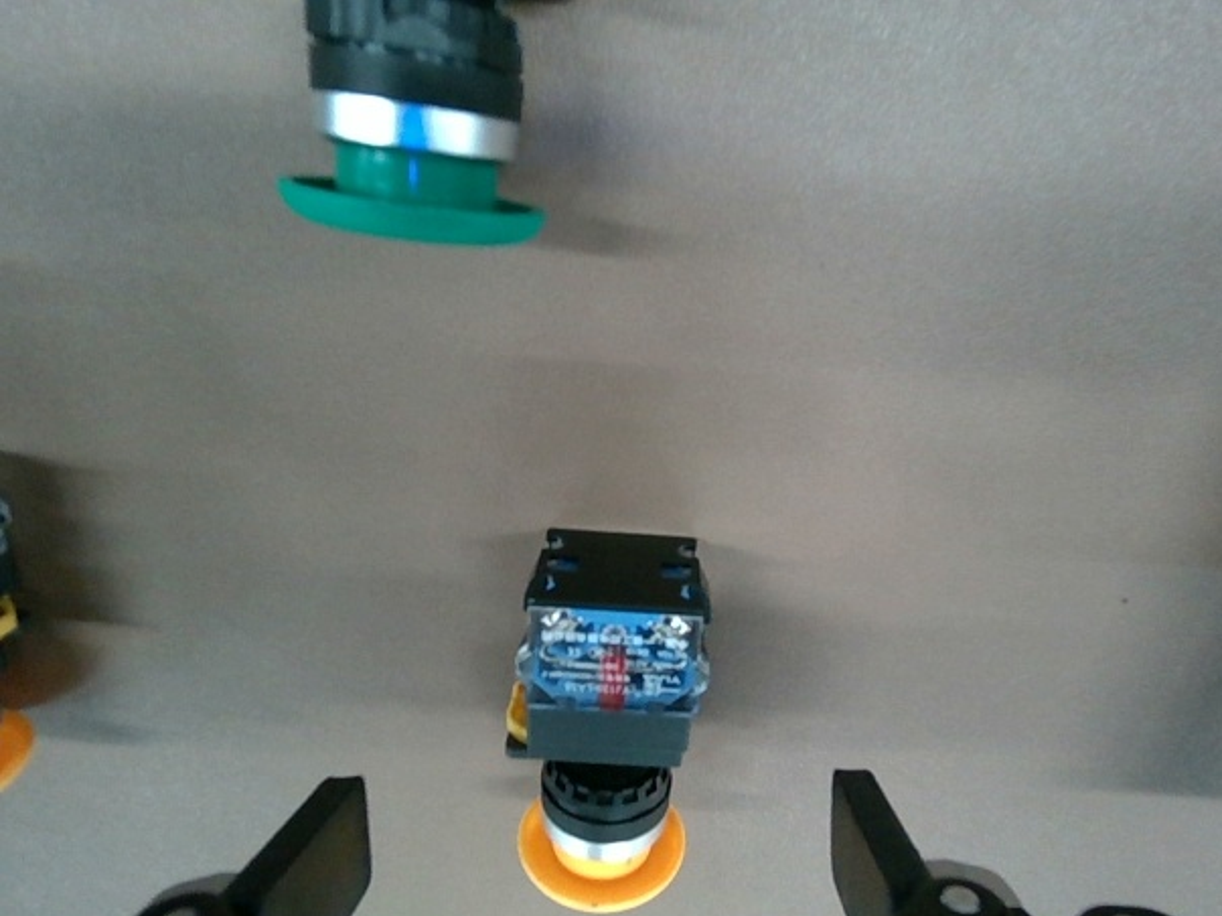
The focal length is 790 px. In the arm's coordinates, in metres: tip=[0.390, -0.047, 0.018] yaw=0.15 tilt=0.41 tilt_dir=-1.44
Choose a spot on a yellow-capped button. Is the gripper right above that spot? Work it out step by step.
Yellow-capped button: at (608, 677)
Where the gripper would land: (605, 790)
Gap right in the image ≈ 0.002 m
Gap up in the image ≈ 0.031 m
Image right, in the arm's axes = (cos(yaw), sin(yaw)) = (cos(0.15), sin(0.15)) = (0.989, 0.149)
Image up, in the arm's axes = (-sin(yaw), cos(yaw)) = (-0.149, 0.989)
Move = gap right × image right + gap up × image up = 0.002 × (0.989, 0.149) + 0.031 × (-0.149, 0.989) = (-0.003, 0.031) m
Goal = tip + move = (0.390, -0.047) + (-0.003, 0.031) = (0.387, -0.016) m
Length of the move = √((-0.003)² + 0.031²) = 0.031 m
Lined up (within 0.02 m)? 0.031 ≥ 0.02, so no
